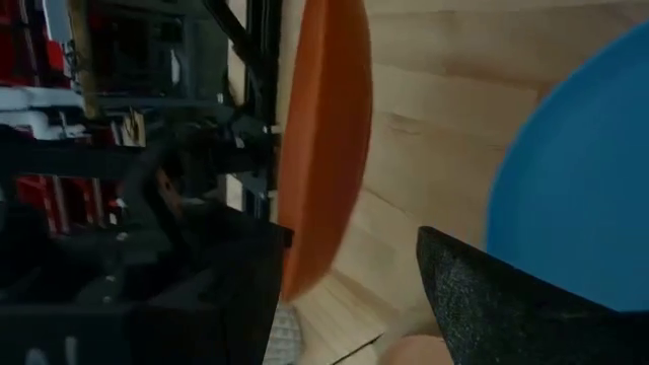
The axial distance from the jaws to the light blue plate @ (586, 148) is 4 cm.
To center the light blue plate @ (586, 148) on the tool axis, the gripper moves 10 cm right and 2 cm up.
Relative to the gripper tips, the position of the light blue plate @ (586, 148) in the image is higher.
